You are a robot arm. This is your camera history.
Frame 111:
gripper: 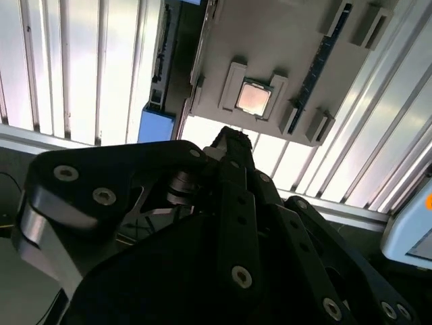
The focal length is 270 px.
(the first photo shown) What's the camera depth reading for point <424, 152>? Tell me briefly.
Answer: Measured from the camera, point <424, 152> is 350 mm away.
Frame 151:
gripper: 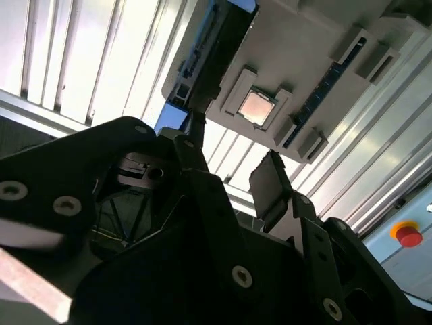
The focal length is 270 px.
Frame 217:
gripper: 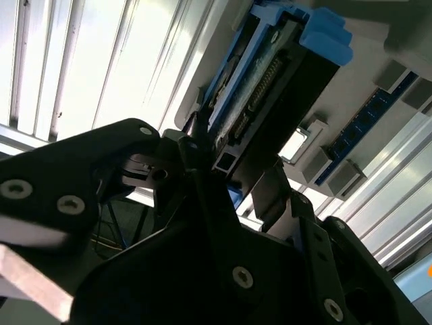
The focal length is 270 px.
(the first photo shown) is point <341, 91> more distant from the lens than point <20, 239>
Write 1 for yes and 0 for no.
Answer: 1
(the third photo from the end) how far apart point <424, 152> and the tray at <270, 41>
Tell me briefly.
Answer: The actual distance between point <424, 152> and the tray at <270, 41> is close to 257 mm.
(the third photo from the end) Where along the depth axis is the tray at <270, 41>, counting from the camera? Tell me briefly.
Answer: Measured from the camera, the tray at <270, 41> is 278 mm away.
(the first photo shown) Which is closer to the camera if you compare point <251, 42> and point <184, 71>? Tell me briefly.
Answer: Between point <251, 42> and point <184, 71>, the one that comes first in depth is point <184, 71>.
